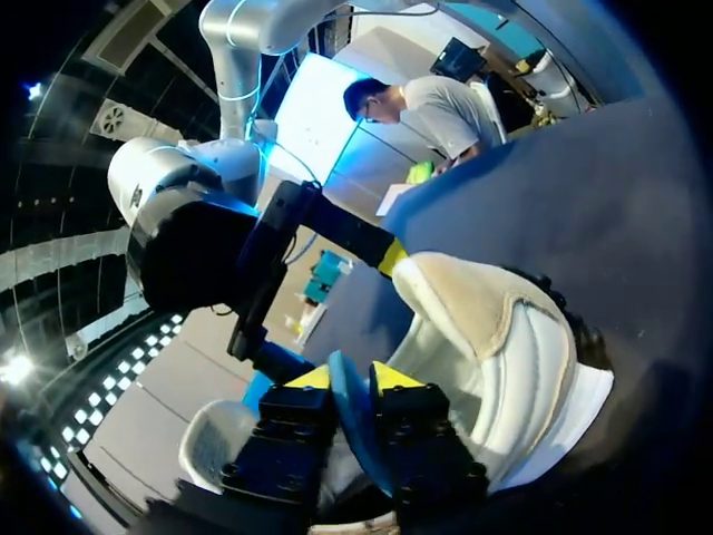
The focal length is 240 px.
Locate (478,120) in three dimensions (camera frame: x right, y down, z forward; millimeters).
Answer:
(463, -569, 658)

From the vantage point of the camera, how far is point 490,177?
28.9cm

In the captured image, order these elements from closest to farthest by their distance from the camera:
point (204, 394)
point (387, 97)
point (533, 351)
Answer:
point (533, 351), point (387, 97), point (204, 394)

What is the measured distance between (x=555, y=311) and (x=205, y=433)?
0.159 metres

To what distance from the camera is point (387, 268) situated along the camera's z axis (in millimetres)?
127

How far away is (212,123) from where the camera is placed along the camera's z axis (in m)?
3.377

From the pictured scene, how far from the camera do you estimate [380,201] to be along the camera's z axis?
2.111 metres

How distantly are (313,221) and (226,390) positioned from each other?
2.485m

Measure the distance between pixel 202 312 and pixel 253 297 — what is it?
9.006 ft

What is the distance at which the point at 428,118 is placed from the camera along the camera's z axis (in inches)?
27.32

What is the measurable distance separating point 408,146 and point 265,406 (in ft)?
7.132

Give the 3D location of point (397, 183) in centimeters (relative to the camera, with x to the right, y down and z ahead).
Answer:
(38.4, -81.3, 201.1)

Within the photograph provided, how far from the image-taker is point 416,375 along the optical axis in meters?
0.116

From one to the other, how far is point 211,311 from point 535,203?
2.900 metres

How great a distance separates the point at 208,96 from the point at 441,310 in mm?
5467

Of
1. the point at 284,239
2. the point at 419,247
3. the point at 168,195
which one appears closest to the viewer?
the point at 168,195

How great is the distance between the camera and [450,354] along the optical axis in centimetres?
10.6

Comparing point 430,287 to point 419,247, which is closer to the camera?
point 430,287

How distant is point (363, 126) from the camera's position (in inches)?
70.05

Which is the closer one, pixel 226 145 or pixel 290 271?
pixel 226 145

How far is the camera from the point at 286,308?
8.495ft

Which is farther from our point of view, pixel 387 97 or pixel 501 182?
pixel 387 97

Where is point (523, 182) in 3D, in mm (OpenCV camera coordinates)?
(198, -107, 211)
